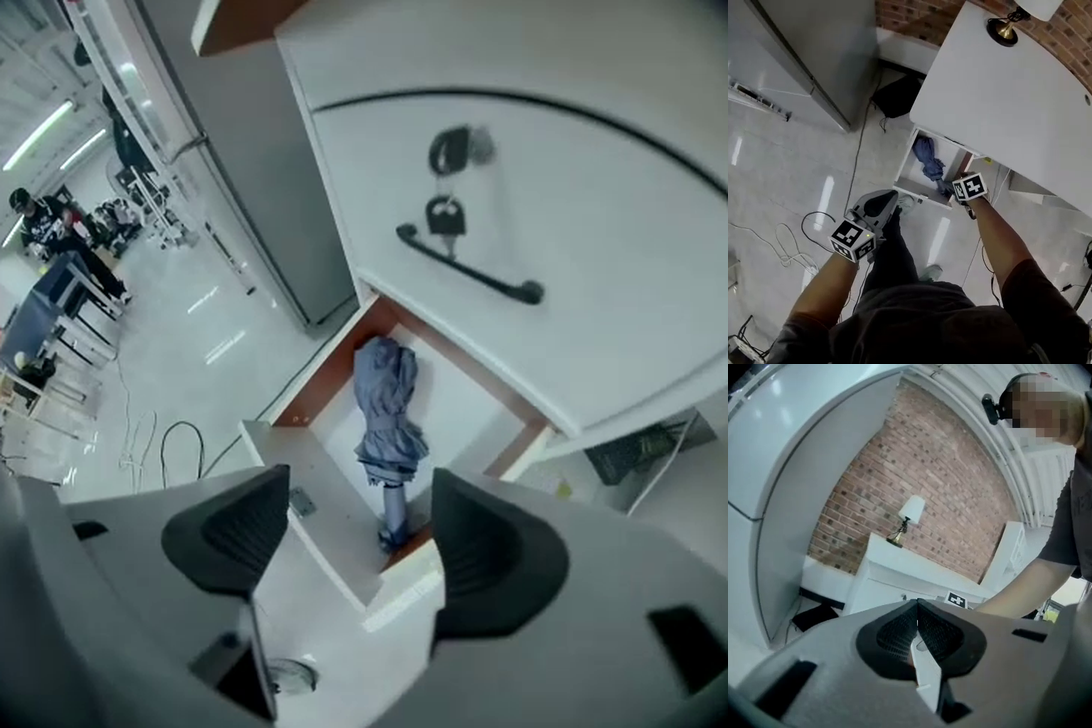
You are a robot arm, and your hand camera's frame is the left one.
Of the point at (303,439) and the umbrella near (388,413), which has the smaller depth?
umbrella near (388,413)
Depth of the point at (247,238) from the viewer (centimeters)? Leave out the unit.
48.4
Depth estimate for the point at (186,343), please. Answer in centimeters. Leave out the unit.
107.5
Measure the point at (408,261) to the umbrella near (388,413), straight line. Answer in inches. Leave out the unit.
8.1
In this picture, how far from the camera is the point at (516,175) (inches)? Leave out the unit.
3.1
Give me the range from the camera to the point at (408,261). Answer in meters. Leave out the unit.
0.198
